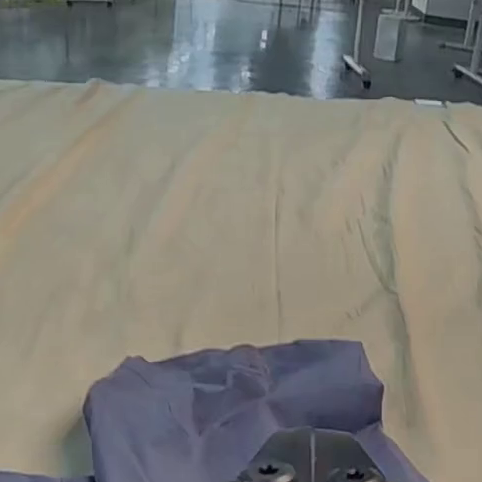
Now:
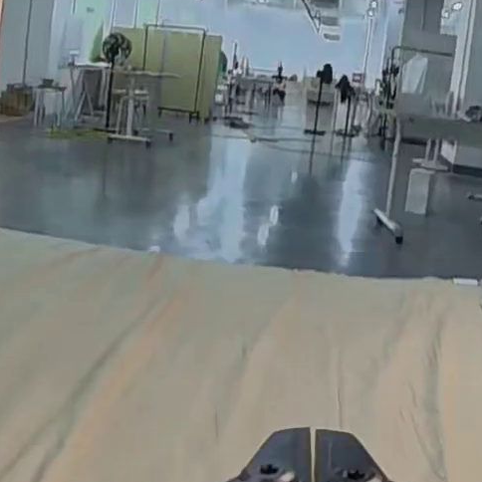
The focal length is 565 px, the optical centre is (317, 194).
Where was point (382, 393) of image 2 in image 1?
[328, 202]
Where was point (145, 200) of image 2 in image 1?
[108, 58]
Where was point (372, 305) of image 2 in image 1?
[325, 120]
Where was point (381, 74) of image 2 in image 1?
out of view
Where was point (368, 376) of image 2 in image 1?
[313, 186]
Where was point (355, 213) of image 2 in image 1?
[325, 61]
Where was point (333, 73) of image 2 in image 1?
out of view
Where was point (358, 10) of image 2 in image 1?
out of view
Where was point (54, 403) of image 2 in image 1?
out of view
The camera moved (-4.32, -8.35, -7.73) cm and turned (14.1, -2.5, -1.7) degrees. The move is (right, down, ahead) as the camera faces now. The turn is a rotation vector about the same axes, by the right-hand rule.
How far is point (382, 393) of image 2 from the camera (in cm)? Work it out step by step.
Same point in image 1: (328, 202)
Lens distortion: too large to triangulate
Depth ≈ 64.1 cm
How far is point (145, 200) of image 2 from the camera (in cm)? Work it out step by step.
Same point in image 1: (108, 58)
Lens distortion: too large to triangulate
Depth ≈ 351.5 cm
